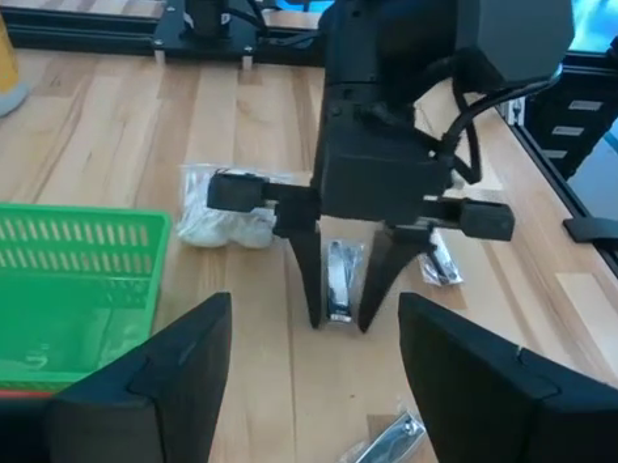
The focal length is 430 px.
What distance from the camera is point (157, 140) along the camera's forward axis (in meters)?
0.405

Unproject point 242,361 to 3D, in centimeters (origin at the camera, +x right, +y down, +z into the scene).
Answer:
(-4.2, 8.2, 26.5)

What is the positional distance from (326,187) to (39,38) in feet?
1.587

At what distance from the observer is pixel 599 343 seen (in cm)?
31.4

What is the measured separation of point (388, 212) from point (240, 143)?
23.9 cm

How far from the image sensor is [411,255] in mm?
273

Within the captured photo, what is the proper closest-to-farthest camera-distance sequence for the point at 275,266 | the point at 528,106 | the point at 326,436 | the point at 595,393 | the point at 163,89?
the point at 595,393 → the point at 326,436 → the point at 275,266 → the point at 163,89 → the point at 528,106

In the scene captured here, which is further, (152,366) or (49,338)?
(49,338)

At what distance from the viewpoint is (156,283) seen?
0.745 feet

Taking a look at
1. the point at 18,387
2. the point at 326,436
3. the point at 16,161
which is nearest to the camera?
the point at 18,387

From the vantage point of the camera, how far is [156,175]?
371 mm

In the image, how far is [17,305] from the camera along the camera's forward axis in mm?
265

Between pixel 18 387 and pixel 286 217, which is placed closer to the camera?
pixel 18 387

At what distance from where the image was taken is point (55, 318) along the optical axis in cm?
26.4

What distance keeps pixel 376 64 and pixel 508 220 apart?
12.4cm

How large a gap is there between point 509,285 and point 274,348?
0.635ft

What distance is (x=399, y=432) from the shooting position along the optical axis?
0.239 metres

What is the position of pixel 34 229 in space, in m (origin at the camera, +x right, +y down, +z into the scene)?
(-0.178, -0.001, 0.262)

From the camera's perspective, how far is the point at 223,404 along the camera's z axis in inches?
9.63

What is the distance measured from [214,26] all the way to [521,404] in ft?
1.785

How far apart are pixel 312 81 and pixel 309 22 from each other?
6.19 inches

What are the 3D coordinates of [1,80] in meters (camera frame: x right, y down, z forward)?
(-0.293, -0.144, 0.384)

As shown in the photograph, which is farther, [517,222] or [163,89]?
[163,89]
